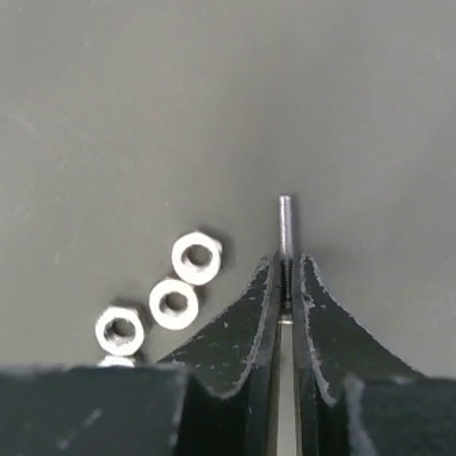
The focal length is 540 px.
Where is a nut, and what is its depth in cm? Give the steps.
Pixel: (175, 314)
Opposite edges: (174, 279), (174, 329)
Size in pixels = 329 - 279 = 50 px
Actual size ≈ 1.4 cm
Depth = focal length · actual size / size in pixels = 540 · 1.4 / 50 = 15.1 cm
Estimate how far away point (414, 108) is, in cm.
14.6
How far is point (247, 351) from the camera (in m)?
0.08
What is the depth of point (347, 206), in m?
0.15
